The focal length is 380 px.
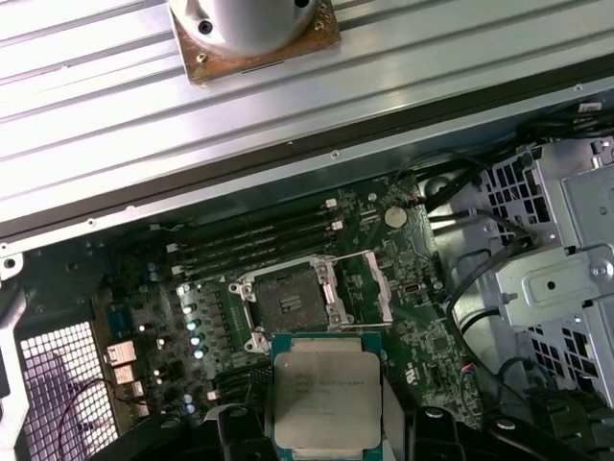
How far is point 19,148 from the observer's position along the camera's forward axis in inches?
15.12

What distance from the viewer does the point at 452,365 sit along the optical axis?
0.347 meters

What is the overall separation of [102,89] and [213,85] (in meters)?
0.115

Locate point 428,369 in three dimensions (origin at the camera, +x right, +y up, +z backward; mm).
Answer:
(113, -123, -346)

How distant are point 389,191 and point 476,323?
150 millimetres

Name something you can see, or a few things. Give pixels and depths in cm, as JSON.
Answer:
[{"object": "cpu", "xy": [327, 396], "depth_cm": 15.0}]

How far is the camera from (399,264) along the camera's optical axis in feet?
1.153

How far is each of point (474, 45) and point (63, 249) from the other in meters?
0.410

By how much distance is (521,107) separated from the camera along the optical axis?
206 mm

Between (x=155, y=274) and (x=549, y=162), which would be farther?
(x=155, y=274)

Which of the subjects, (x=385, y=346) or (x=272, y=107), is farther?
(x=272, y=107)

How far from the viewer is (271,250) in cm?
35.2

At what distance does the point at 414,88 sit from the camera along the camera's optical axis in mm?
381

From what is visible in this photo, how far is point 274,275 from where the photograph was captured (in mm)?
350

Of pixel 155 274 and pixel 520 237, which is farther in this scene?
pixel 155 274

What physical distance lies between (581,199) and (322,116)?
0.759 feet

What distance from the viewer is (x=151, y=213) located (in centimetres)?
20.6

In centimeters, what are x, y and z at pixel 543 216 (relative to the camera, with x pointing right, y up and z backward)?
(17.9, 1.3, -28.4)
